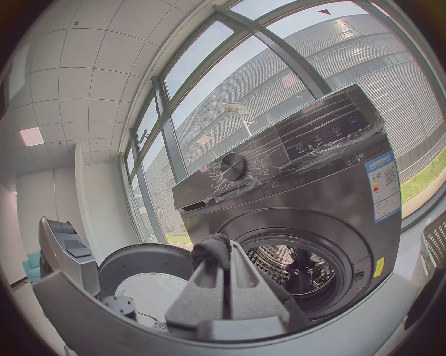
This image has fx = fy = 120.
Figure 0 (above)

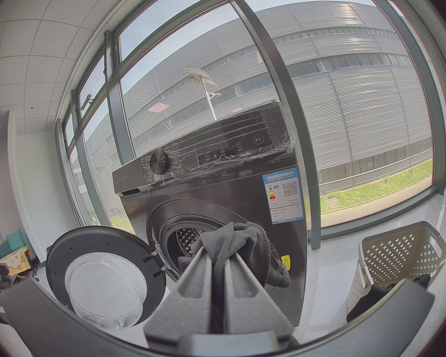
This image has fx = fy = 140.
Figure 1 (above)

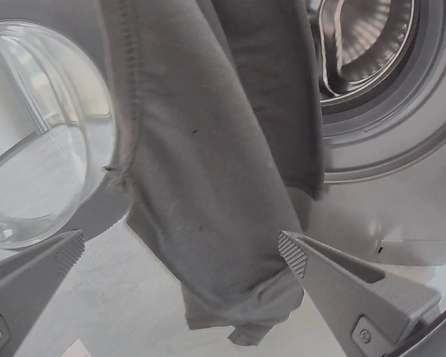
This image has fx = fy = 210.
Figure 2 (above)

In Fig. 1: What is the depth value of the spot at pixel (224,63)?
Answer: Roughly 79.9 cm.
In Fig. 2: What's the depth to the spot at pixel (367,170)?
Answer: The camera is 26.1 cm from the spot at pixel (367,170).
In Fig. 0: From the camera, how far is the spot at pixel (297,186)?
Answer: About 19.2 cm from the camera.
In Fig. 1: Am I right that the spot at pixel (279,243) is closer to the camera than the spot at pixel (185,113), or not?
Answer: yes
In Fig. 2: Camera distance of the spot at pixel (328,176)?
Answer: That's 29.6 cm.
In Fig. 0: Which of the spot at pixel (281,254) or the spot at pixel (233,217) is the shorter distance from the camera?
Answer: The spot at pixel (233,217) is in front.
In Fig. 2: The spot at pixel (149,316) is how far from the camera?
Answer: It's 44.5 cm away.
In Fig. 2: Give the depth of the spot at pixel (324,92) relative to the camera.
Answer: 49.1 cm or so.
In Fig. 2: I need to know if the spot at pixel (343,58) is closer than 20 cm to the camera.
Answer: no
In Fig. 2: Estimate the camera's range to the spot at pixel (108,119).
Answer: I'd say 25.2 cm.
